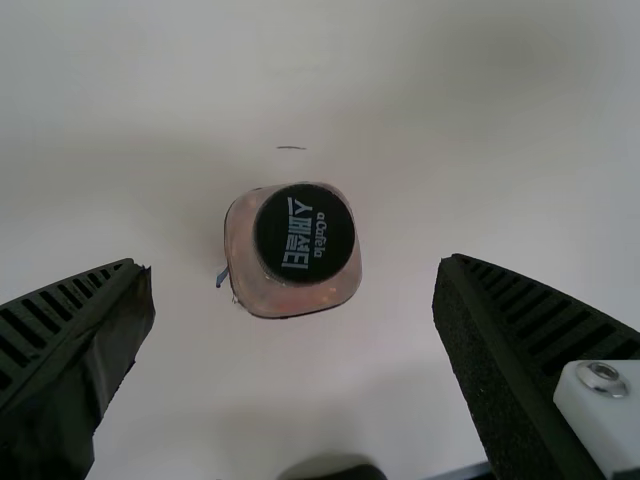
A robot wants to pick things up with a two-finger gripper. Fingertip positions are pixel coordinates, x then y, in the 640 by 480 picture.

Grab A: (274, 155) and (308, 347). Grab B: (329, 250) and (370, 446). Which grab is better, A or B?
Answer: A

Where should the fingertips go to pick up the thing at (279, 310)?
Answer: [[211, 274], [368, 237]]

